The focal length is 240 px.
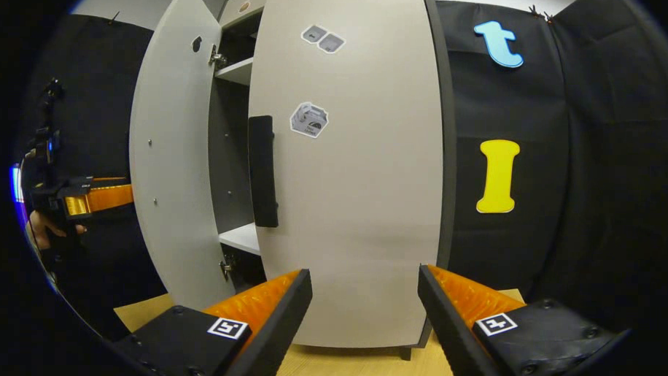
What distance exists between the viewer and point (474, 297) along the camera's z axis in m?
0.089

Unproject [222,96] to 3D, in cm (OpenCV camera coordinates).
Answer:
(-28.4, -24.8, 49.1)

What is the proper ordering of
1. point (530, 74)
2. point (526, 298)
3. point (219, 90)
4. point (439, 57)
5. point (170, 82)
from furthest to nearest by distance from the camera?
point (526, 298) > point (530, 74) > point (219, 90) > point (170, 82) > point (439, 57)

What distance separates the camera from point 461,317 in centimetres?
7.7

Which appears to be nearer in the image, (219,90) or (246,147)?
(219,90)

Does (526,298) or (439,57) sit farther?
(526,298)

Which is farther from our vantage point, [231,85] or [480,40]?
[480,40]

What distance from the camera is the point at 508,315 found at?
0.060 meters

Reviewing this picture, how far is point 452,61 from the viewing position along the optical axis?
0.699 metres

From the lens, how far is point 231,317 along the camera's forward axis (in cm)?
8.6

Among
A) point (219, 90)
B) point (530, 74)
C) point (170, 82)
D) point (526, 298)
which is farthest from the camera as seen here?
point (526, 298)

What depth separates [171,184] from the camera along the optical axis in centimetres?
39.4

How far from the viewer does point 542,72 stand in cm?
53.4

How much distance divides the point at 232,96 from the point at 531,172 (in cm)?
100.6

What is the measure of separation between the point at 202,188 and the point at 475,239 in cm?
87.6

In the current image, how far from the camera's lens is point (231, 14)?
39.4 centimetres

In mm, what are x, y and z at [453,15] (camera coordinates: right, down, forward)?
(510, -861, 657)

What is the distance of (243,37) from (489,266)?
1.214 m

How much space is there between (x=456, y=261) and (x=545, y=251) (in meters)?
0.405

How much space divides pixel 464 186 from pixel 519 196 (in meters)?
0.228

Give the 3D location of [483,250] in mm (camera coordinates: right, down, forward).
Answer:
(547, 285, 718)

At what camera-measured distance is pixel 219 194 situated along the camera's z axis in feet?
1.708

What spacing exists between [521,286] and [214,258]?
1123 millimetres
